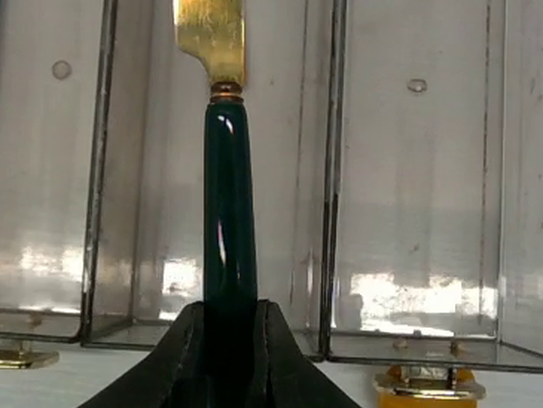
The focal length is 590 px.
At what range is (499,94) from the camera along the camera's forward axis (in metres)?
0.258

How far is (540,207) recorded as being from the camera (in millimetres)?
213

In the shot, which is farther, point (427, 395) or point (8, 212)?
point (8, 212)

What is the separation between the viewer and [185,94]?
26.3 cm

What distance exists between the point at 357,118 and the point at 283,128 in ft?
0.107

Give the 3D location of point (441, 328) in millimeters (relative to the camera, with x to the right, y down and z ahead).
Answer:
(71, 52, 247)

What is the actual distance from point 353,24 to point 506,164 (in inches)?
3.54

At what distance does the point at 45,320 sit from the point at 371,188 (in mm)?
146

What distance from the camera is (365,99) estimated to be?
260 mm

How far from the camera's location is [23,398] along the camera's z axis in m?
0.248

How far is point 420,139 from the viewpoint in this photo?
25.7cm

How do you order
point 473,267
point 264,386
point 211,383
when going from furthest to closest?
point 473,267
point 211,383
point 264,386

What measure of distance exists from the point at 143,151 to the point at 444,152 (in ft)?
0.430

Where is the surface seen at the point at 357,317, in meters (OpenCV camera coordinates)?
(0.036, 0.048, 0.248)

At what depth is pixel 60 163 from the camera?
261mm

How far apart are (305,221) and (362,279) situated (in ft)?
0.113

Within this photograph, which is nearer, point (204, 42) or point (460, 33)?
point (204, 42)

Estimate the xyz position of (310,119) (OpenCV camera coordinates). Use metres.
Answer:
(0.017, -0.036, 0.261)

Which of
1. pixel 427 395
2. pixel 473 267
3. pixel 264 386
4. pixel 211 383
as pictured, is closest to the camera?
pixel 264 386

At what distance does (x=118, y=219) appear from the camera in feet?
0.806

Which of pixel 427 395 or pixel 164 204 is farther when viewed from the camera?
pixel 164 204

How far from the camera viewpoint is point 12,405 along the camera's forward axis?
24.8 centimetres

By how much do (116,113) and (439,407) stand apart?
0.184 meters
